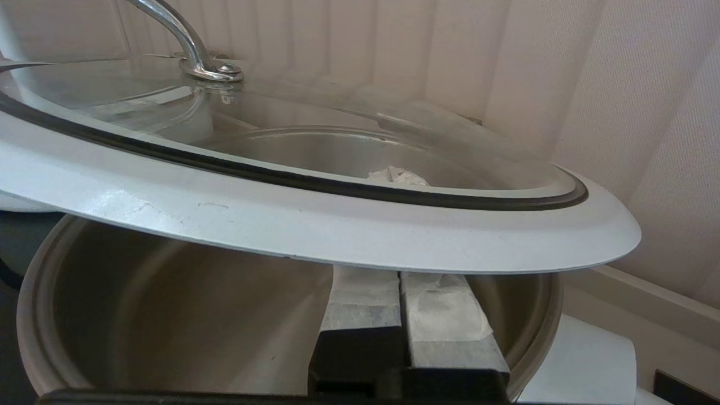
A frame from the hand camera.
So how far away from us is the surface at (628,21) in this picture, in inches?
About 9.5 in
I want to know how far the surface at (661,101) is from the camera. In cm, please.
About 25.0 cm
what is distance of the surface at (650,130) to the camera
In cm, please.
About 26.1 cm
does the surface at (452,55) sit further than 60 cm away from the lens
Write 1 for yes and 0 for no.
0
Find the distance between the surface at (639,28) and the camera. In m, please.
About 0.241 m
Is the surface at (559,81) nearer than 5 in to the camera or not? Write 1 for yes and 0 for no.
0
